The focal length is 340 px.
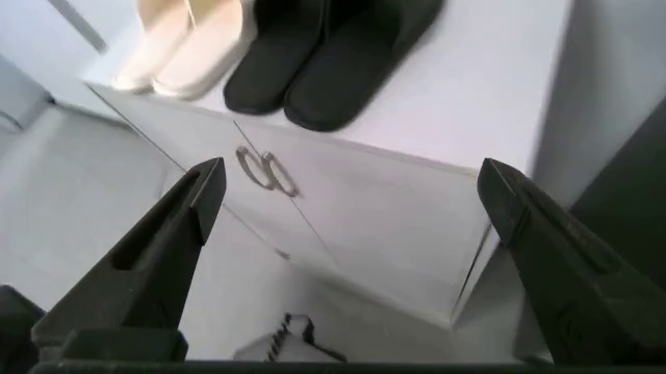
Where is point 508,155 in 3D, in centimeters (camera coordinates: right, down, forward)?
(15.0, -2.7, 28.8)

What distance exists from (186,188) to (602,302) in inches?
4.37

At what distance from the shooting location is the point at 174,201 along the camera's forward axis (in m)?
0.100

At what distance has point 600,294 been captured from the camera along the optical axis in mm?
71

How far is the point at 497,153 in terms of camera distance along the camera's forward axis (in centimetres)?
29.0

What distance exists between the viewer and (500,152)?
0.953ft

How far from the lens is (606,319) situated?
0.225ft

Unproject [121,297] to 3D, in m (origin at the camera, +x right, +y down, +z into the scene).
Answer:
(-0.043, 0.023, 0.069)

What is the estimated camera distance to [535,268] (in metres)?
0.094

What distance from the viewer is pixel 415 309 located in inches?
35.52

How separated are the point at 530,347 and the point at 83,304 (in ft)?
3.280

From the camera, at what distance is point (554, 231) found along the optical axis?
0.292 feet

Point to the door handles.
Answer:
(264, 170)
